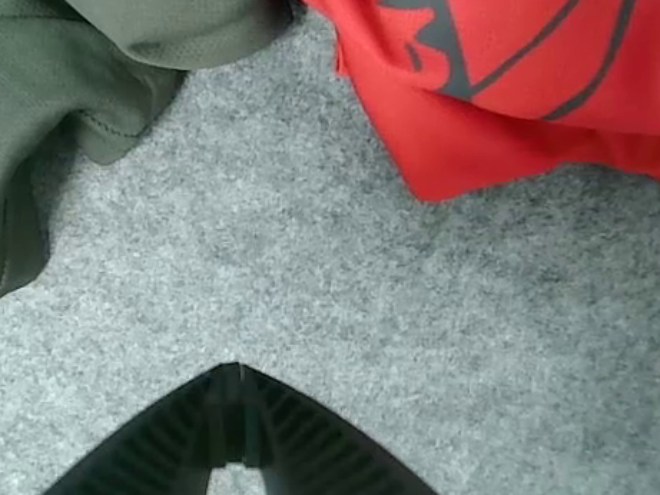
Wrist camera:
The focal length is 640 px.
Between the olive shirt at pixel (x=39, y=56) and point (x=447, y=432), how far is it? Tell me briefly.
Estimated: 18.1 centimeters.

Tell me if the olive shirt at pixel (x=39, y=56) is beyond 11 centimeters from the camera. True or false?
true

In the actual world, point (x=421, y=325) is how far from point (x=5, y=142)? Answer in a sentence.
They're about 14.4 centimeters apart.

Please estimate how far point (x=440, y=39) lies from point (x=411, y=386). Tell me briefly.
Looks like 11.9 centimeters.

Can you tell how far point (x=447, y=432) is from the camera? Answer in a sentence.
I'd estimate 23.5 centimeters.

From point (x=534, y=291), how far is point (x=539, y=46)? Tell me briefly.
Estimated: 8.9 centimeters.

